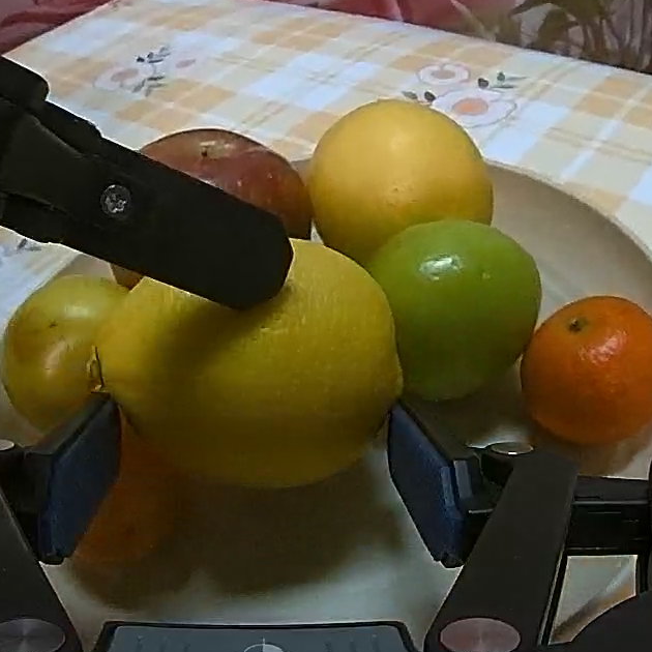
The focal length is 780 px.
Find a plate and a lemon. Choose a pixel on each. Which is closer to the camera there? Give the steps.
Plate: at (332, 551), depth ≈ 17.3 cm
Lemon: at (390, 168), depth ≈ 21.6 cm
Comparison: 17.3 < 21.6
Closer to the camera: plate
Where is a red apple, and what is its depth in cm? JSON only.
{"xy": [235, 164], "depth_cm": 21.8}
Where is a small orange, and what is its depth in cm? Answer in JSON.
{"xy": [597, 364], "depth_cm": 16.5}
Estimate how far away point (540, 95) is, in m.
0.342
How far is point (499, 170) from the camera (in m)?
0.245
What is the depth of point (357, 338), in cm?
13.0
